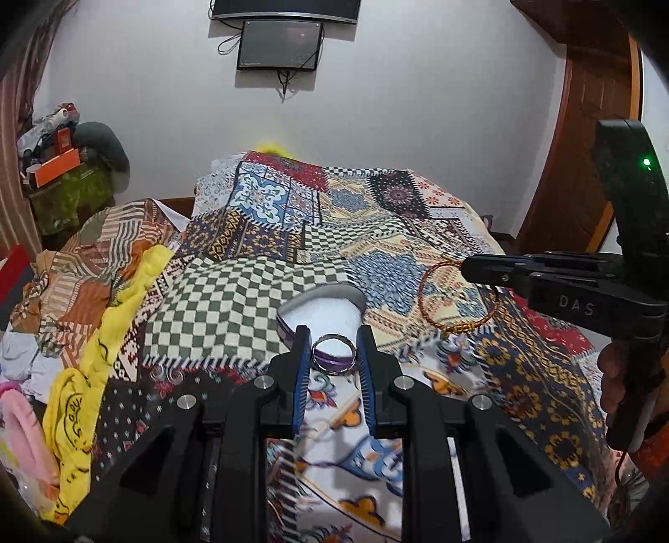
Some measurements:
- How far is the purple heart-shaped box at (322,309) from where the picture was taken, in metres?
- It's roughly 0.282 metres from the lens.
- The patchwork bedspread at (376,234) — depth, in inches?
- Somewhere near 18.4 inches.
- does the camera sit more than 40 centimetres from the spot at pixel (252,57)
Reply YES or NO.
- YES.
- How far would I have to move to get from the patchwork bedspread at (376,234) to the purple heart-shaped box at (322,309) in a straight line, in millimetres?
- Best guess: 233 millimetres.
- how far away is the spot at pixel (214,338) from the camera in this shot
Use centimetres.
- Roughly 24.8 centimetres.
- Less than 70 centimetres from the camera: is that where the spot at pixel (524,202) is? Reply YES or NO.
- NO.
